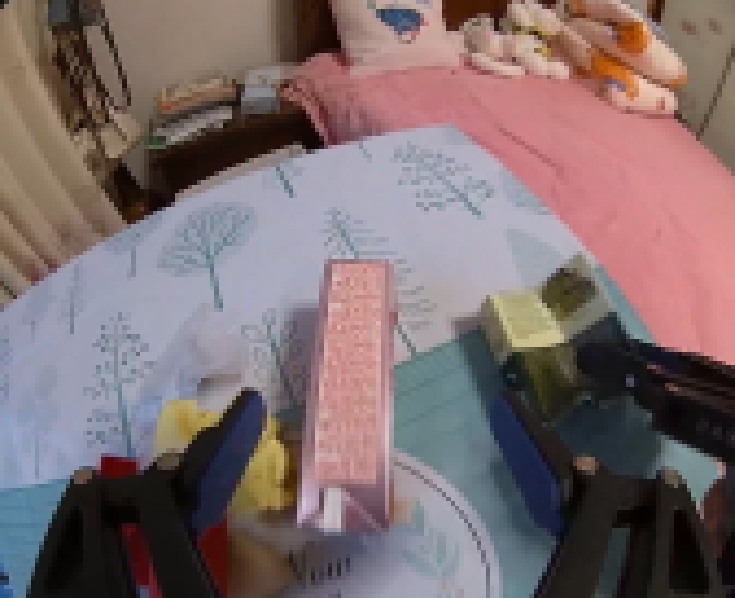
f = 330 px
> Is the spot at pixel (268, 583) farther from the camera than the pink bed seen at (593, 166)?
no
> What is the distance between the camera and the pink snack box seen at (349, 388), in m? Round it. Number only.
0.14
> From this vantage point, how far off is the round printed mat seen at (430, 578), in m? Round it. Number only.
0.13
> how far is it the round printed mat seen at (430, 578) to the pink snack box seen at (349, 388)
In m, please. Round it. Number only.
0.12
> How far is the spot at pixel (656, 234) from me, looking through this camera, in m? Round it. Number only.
0.46
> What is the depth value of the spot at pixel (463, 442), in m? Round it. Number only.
0.17
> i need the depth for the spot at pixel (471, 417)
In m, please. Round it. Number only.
0.18
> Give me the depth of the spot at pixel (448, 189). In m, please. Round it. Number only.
0.29
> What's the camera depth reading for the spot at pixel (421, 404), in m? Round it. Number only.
0.19
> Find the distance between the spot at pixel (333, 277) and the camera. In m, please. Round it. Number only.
0.18
